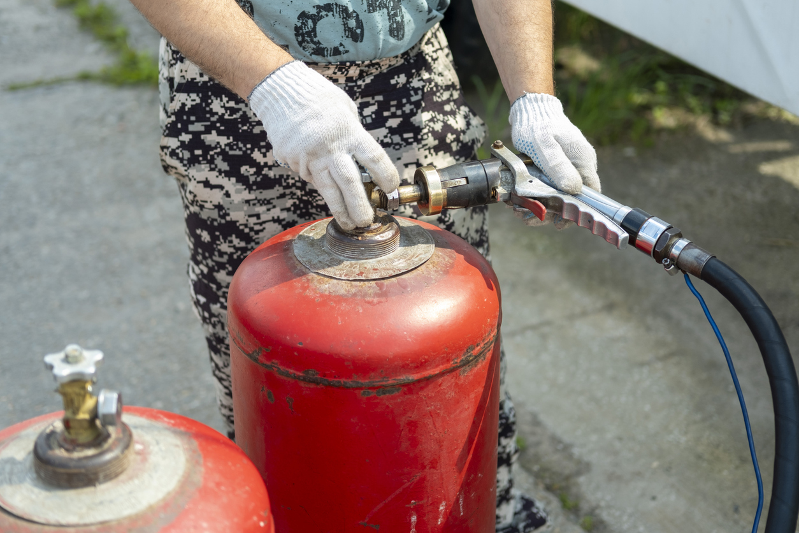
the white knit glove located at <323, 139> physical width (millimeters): 94
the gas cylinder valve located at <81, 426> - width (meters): 0.08
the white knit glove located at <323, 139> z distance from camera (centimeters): 116
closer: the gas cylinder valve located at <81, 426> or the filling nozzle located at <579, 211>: gas cylinder valve
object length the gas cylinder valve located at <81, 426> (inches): 5
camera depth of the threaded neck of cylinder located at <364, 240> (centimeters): 118
